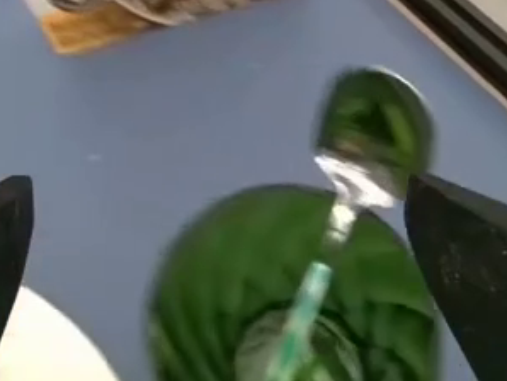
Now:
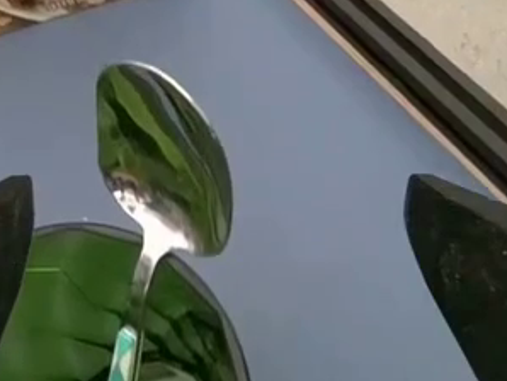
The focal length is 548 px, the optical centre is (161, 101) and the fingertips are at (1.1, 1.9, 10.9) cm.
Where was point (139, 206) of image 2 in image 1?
[351, 169]
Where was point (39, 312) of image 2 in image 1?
[228, 255]
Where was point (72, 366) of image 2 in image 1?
[238, 305]
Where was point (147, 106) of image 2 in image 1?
[391, 100]
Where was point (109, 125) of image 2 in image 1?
[352, 112]
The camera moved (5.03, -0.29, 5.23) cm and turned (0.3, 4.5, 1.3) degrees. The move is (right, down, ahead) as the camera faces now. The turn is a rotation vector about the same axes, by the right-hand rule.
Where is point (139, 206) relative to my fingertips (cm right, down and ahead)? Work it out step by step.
In image 1: (351, 169)
Lens distortion: small
With the camera's turn undone = (351, 169) rotated by (-0.3, -4.5, -1.3) degrees = (306, 167)
Disparity in x = 306 - 139 = 167 px
Pixels from centre = 306 - 161 = 145 px
Depth = (focal length * move right - pixels from centre * move ahead) / disparity = (548 * 5.03 - 145 * 5.23) / 167 = (2756.44 - 758.35) / 167 = 1998.09 / 167 = 12.0 cm
Right of the camera = (x - centre x) * depth / focal length = (139 - 161) * 12.0 / 548 = -0.5 cm
Down from the camera = (y - centre y) * depth / focal length = (206 - 101) * 12.0 / 548 = 2.3 cm
Offset = (right, down, depth) - fingertips = (-0.5, 2.3, 12.0) - (1.1, 1.9, 10.9) = (-1.6, 0.4, 1.1) cm
Between the fingers? maybe
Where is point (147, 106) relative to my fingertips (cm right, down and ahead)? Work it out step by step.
In image 1: (391, 100)
Lens distortion: small
With the camera's turn undone = (391, 100) rotated by (-0.3, -4.5, -1.3) degrees = (342, 98)
Disparity in x = 342 - 147 = 195 px
Pixels from centre = 342 - 161 = 181 px
Depth = (focal length * move right - pixels from centre * move ahead) / disparity = (548 * 5.03 - 181 * 5.23) / 195 = (2756.44 - 946.63) / 195 = 1809.81 / 195 = 9.3 cm
Right of the camera = (x - centre x) * depth / focal length = (147 - 161) * 9.3 / 548 = -0.2 cm
Down from the camera = (y - centre y) * depth / focal length = (106 - 101) * 9.3 / 548 = 0.1 cm
Offset = (right, down, depth) - fingertips = (-0.2, 0.1, 9.3) - (1.1, 1.9, 10.9) = (-1.3, -1.8, -1.6) cm
Between the fingers? no
